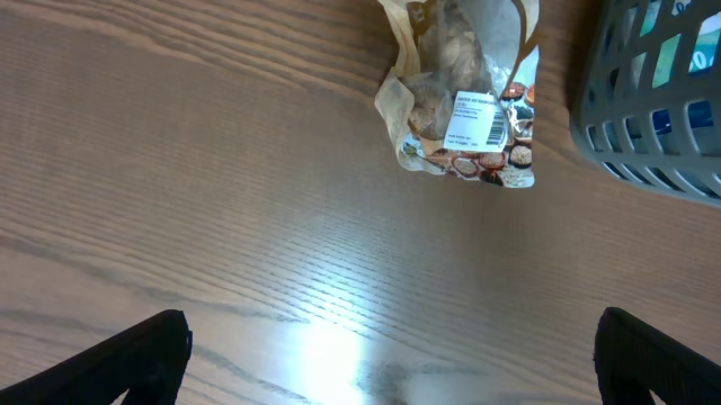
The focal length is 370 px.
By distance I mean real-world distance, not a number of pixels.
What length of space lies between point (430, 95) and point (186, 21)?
0.662 feet

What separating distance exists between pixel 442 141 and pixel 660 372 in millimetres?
203

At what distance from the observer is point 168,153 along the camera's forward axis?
0.295 m

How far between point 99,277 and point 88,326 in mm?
46

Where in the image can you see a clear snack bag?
[462, 101]

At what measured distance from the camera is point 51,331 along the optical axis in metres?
0.315

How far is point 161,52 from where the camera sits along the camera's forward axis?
0.288 meters

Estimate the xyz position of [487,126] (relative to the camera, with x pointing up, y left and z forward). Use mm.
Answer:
(53, -87, 257)

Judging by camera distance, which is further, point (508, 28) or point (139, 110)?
point (139, 110)

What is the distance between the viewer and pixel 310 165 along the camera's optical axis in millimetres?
291

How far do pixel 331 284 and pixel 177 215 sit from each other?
13.9 cm

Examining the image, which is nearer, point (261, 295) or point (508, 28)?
point (508, 28)

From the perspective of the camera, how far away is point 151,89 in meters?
0.291

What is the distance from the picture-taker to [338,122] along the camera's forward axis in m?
0.287

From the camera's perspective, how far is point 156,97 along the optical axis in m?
0.292

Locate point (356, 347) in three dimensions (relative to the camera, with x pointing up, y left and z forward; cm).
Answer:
(-12.0, 0.6, 30.3)

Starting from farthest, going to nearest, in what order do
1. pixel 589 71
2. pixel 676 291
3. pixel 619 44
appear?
1. pixel 676 291
2. pixel 589 71
3. pixel 619 44

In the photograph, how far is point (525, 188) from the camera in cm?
28.5
